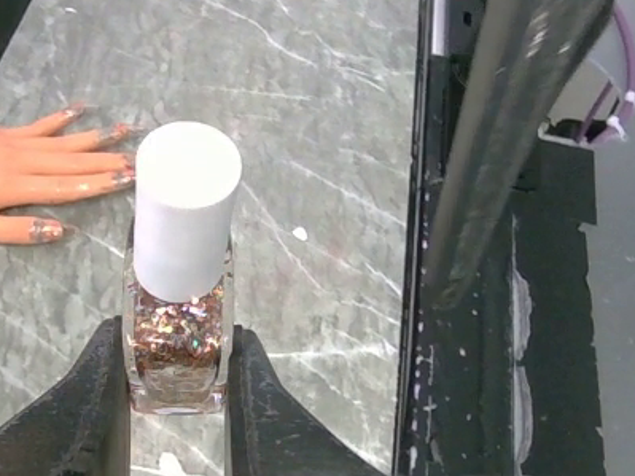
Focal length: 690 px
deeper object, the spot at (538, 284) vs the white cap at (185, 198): the spot at (538, 284)
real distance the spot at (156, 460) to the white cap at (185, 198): 4 centimetres
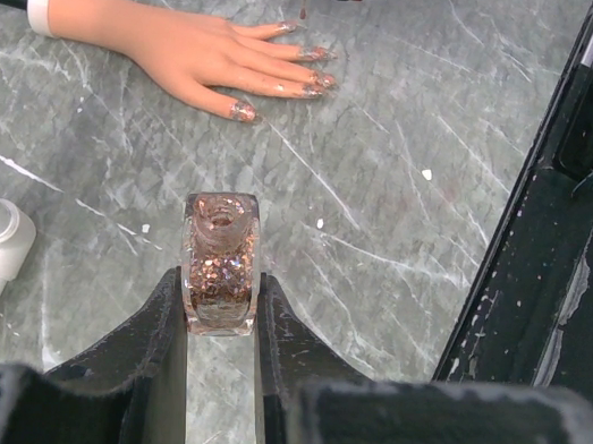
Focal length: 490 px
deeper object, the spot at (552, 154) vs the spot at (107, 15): the spot at (552, 154)
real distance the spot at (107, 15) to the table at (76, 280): 22 centimetres
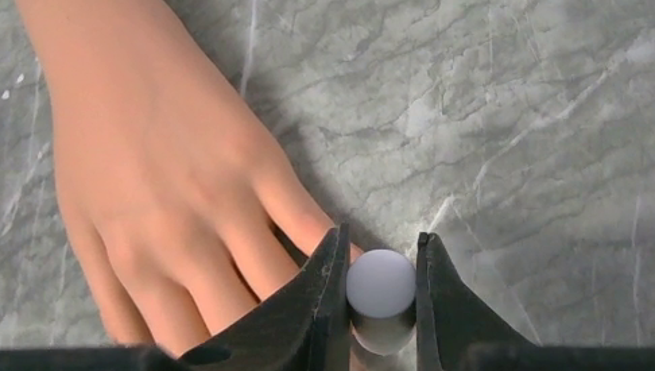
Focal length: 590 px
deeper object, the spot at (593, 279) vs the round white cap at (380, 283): the spot at (593, 279)
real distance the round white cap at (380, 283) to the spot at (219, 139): 9 centimetres
